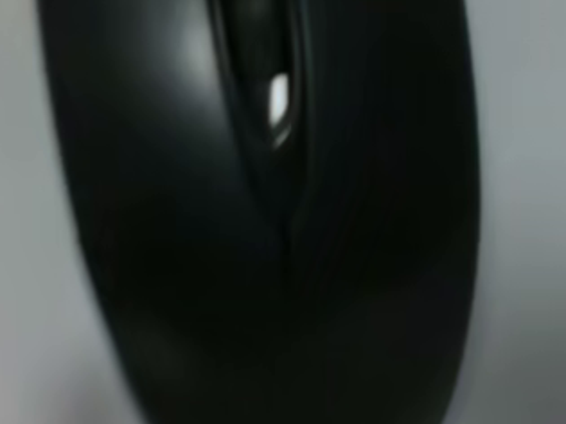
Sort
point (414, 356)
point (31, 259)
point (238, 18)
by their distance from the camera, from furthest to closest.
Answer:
point (31, 259)
point (414, 356)
point (238, 18)

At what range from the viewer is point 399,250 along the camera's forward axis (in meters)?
0.15

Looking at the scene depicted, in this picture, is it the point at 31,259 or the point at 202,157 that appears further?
the point at 31,259

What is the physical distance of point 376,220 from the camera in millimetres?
148

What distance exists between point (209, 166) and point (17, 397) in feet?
0.24

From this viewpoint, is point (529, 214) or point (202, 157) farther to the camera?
point (529, 214)

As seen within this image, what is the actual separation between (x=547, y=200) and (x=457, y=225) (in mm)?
39

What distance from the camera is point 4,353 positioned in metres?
0.19

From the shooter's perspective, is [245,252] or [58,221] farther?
[58,221]

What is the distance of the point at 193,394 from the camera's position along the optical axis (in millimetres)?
162

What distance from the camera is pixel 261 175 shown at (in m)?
0.14

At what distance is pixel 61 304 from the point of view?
0.617ft

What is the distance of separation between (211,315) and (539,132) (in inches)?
2.63

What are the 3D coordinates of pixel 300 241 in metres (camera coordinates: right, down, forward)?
(0.002, 0.004, 0.146)

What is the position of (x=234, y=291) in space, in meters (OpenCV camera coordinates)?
(-0.007, 0.011, 0.150)

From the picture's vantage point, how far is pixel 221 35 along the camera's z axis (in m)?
0.14

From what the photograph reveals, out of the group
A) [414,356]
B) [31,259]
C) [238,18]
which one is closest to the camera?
[238,18]

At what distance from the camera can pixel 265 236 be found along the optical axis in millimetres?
146

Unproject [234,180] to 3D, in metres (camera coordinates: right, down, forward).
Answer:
(-0.006, -0.004, 0.144)

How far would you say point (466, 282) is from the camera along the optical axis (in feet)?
0.53

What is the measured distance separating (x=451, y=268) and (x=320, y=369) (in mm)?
24

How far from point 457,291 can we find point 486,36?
0.140ft

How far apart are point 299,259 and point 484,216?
52 mm
